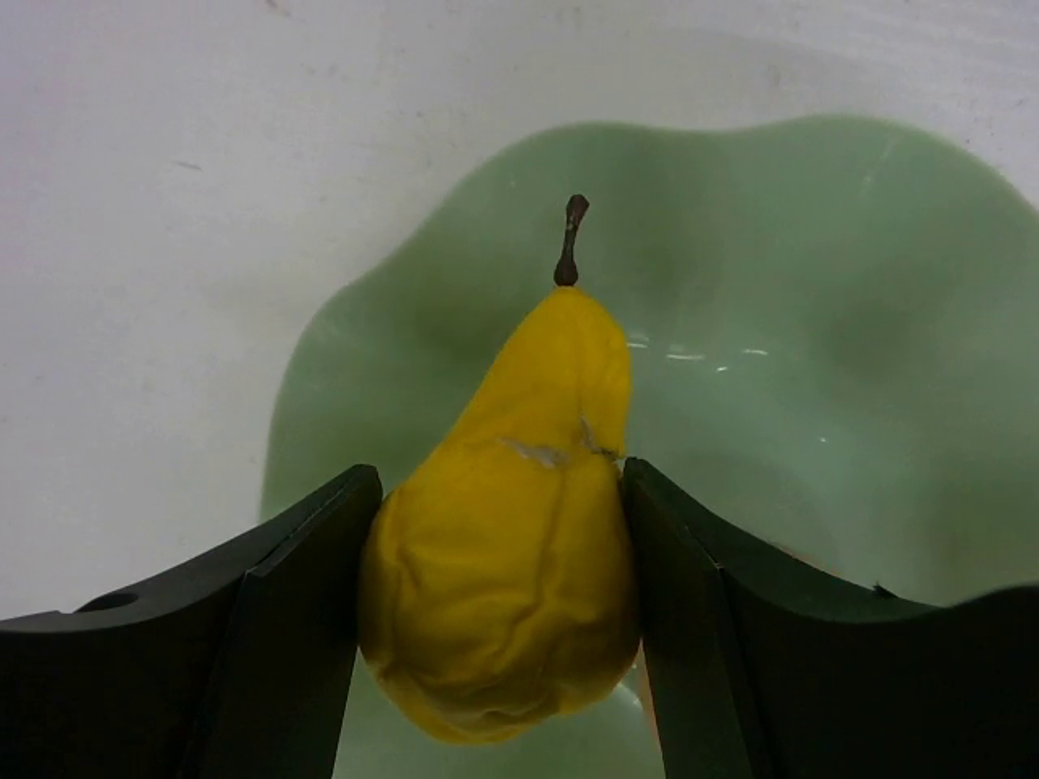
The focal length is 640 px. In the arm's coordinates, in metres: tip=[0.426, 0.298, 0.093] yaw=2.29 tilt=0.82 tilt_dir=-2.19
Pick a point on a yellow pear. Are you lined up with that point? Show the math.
Yellow pear: pixel (499, 599)
Where the gripper would land, going straight down: (500, 477)
Error right in the image ≈ 0.012 m
Error up in the image ≈ -0.011 m
Image right, in the arm's axes = (cos(yaw), sin(yaw)) = (cos(2.29), sin(2.29)) = (-0.659, 0.752)
Image up, in the arm's axes = (-sin(yaw), cos(yaw)) = (-0.752, -0.659)
Move = error right · image right + error up · image up = 0.012 · (-0.659, 0.752) + (-0.011) · (-0.752, -0.659) = (0.000, 0.016) m
Goal = tip + move = (0.426, 0.298) + (0.000, 0.016) = (0.426, 0.314) m
Distance to move = √(0.000² + 0.016²) = 0.016 m
Lined up (within 0.02 m)? 0.016 < 0.02, so yes
